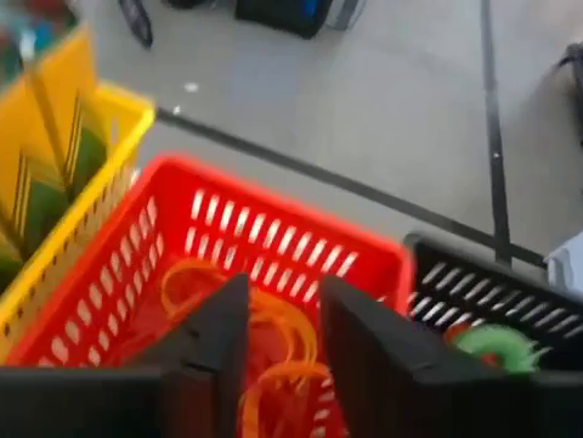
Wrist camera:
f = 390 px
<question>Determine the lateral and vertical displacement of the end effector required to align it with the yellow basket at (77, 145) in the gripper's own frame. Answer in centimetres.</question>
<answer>Move the gripper 8.0 cm to the left and 3.0 cm up.</answer>
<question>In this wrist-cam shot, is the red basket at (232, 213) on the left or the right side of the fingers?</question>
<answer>From what I can see, left.</answer>
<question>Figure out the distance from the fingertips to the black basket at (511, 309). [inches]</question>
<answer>About 5.1 in straight-line.</answer>
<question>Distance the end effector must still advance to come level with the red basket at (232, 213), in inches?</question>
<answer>The red basket at (232, 213) is 2.6 in ahead.</answer>
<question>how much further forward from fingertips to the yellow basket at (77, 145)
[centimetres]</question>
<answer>5.8 cm more.</answer>
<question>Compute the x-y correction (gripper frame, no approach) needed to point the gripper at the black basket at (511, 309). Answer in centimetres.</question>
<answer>To center the black basket at (511, 309) on the tool axis, the gripper moves 10.7 cm to the right and 4.4 cm down.</answer>
